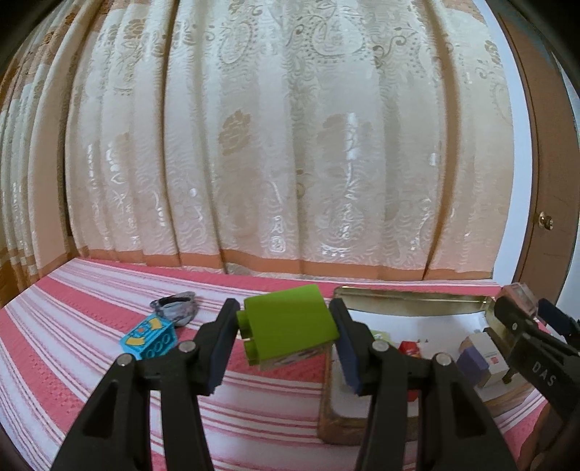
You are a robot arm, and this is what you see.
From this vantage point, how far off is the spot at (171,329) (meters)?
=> 0.232 m
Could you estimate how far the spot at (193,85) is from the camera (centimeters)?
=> 28.4 cm
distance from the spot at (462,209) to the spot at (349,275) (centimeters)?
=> 27.7 cm
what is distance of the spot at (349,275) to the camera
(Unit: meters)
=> 0.422 m
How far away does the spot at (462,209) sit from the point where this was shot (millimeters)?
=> 334 mm
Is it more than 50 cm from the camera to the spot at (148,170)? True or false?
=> false
